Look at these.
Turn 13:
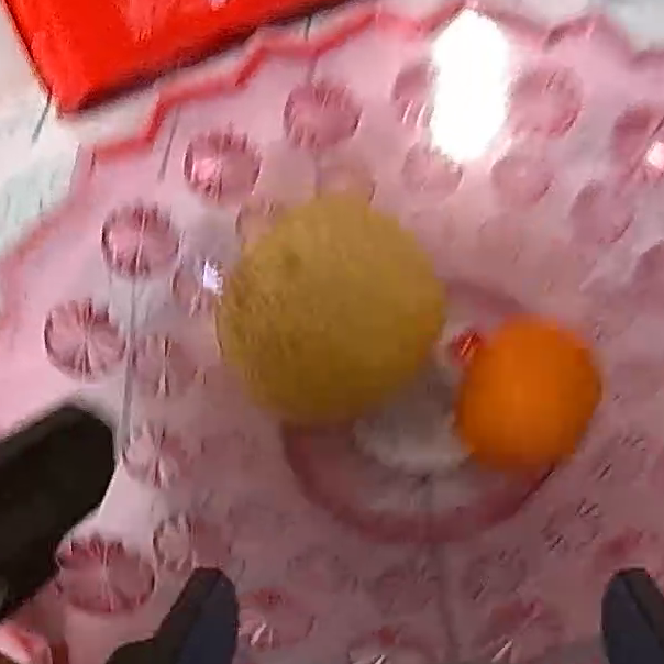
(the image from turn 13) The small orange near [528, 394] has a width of 1.6 inches.
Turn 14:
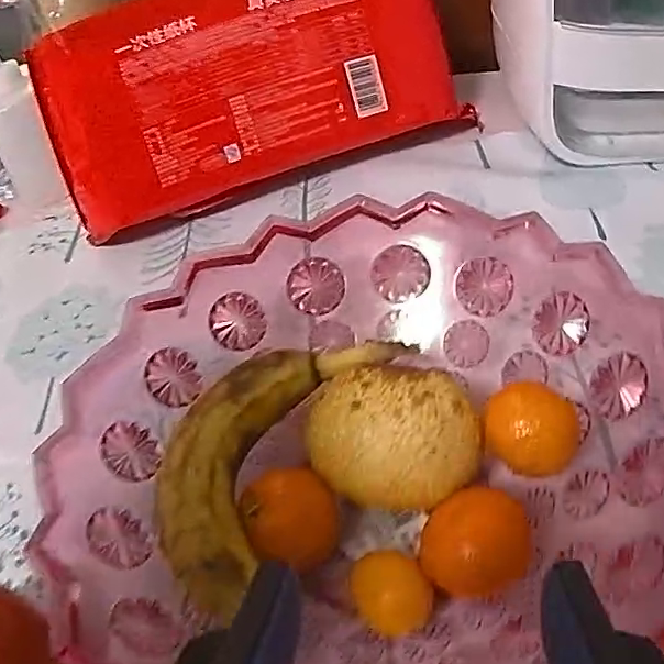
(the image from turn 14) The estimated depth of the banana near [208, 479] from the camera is 10.2 inches.
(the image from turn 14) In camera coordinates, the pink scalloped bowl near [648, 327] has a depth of 10.8 inches.
